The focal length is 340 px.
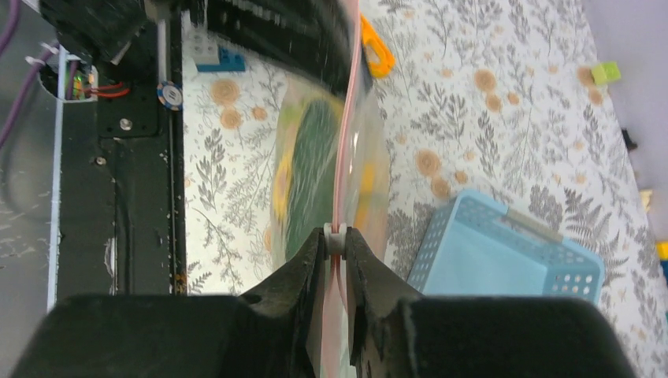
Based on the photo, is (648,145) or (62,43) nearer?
(62,43)

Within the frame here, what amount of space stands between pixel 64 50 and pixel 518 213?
61.7cm

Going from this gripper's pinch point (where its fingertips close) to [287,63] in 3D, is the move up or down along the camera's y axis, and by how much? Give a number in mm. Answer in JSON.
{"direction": "up", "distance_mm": 80}

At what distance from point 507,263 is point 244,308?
52.2cm

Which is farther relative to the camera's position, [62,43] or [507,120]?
[507,120]

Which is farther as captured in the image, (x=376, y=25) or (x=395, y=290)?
(x=376, y=25)

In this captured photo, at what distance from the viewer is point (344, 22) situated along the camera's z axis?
0.144 metres

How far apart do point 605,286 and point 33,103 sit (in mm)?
825

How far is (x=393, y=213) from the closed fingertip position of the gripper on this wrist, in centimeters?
33.1

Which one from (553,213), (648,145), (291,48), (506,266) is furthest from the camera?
(648,145)

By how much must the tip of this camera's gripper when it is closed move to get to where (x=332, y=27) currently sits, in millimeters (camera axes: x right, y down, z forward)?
(-1, -87, -7)

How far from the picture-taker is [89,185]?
40.7 cm

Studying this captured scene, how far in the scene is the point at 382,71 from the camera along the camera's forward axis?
0.504 m

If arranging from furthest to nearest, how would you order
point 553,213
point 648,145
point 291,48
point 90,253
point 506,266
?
point 648,145
point 553,213
point 506,266
point 90,253
point 291,48

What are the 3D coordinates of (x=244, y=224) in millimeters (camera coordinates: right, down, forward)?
(-118, 40, 434)

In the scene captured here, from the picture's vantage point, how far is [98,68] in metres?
0.405

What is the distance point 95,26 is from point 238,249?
275 mm

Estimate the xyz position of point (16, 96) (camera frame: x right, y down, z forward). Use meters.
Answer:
(-0.394, -0.119, 0.414)

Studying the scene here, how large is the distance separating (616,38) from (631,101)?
0.116 meters

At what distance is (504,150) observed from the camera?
527mm

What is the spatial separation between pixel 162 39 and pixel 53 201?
251 millimetres

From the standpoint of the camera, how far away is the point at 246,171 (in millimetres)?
449

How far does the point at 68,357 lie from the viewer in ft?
0.099

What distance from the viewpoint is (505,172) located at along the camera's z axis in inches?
20.41

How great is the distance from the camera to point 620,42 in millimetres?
587

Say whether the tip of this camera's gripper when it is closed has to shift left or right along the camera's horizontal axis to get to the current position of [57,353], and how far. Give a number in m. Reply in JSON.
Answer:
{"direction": "left", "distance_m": 0.024}

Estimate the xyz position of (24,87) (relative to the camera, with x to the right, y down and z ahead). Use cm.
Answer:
(-38.4, -12.9, 41.3)
